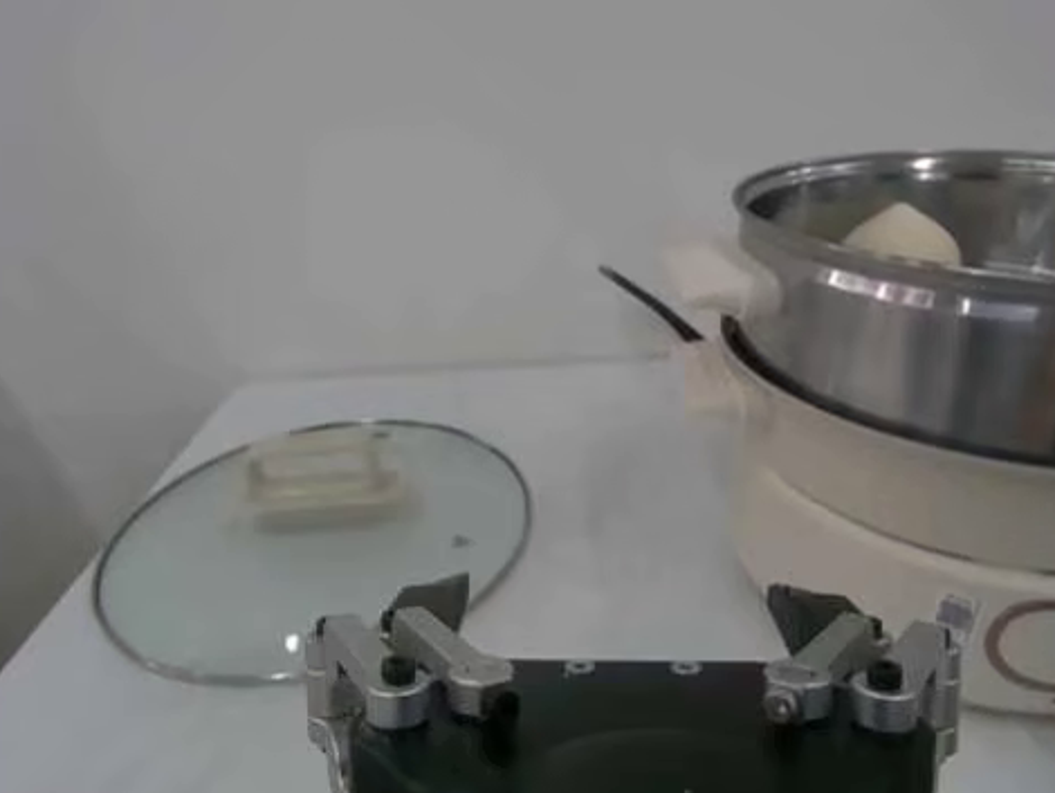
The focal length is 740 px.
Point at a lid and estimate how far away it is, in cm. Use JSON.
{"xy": [319, 540], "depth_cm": 48.1}
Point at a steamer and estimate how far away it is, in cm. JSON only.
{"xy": [1026, 293], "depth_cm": 26.4}
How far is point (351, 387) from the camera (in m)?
0.695
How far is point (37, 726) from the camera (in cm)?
36.3
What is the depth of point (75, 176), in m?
0.618
